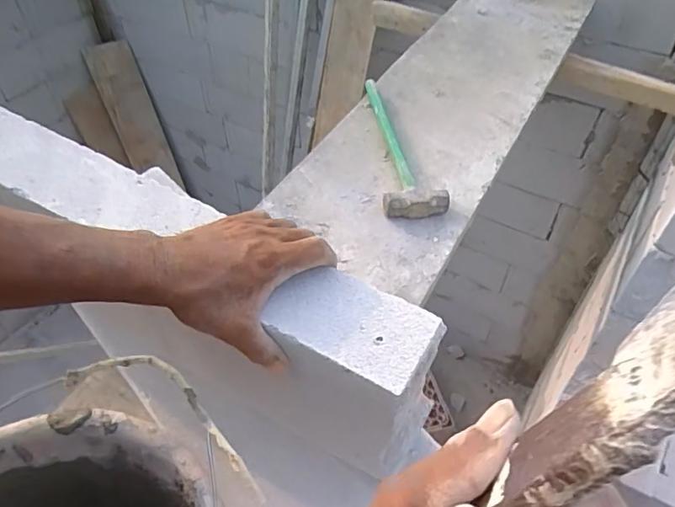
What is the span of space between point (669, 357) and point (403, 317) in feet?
0.76

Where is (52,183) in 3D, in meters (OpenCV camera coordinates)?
(-0.247, -0.061, 0.453)

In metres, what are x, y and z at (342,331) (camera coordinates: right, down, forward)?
(0.003, 0.057, 0.382)

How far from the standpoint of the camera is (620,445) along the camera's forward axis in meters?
0.16

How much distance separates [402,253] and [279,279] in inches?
17.32

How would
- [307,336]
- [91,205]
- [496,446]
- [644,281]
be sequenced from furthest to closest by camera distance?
[644,281] → [91,205] → [307,336] → [496,446]

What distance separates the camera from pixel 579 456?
0.17 m

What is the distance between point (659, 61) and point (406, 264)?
1.24 m

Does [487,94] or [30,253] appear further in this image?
[487,94]

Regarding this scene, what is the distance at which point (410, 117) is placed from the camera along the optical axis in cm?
99.7

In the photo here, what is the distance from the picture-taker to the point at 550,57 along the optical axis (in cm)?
116.0

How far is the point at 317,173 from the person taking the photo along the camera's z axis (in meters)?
0.90

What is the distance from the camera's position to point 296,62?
2042mm

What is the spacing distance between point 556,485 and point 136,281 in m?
0.27

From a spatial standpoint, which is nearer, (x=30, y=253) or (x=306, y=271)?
(x=30, y=253)

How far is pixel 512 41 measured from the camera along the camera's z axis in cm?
120.8

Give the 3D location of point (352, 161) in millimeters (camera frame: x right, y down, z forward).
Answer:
(26, -163, 923)

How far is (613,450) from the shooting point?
0.16m

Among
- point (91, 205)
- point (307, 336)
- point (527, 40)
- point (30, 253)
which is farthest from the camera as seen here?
point (527, 40)

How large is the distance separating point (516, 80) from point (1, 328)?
102.6cm

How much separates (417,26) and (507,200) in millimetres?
959

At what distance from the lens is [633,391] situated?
171 mm

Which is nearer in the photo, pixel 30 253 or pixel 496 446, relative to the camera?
pixel 496 446
